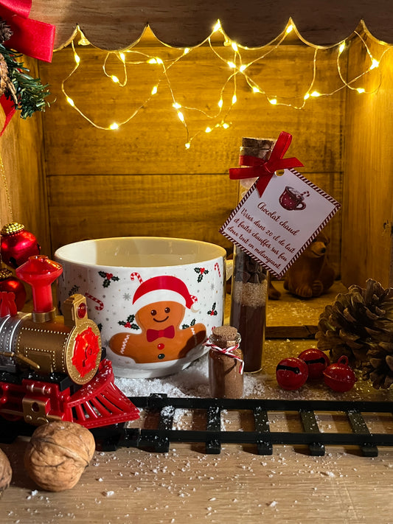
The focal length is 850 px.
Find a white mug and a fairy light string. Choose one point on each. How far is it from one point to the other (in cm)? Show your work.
White mug: pixel (147, 298), depth ≈ 51.6 cm
Fairy light string: pixel (227, 86), depth ≈ 72.4 cm
Gap in the image plane ≈ 18.1 cm
Depth gap = 72.4 − 51.6 = 20.8 cm
Total distance = √(gap in the image plane² + depth gap²) = √(18.1² + 20.8²) = 27.6 cm
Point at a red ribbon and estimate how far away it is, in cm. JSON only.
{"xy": [265, 165], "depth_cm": 53.2}
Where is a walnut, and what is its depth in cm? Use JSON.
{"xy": [58, 455], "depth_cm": 42.1}
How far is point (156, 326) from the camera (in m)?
0.52
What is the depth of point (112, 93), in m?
0.72
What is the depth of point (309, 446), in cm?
45.9
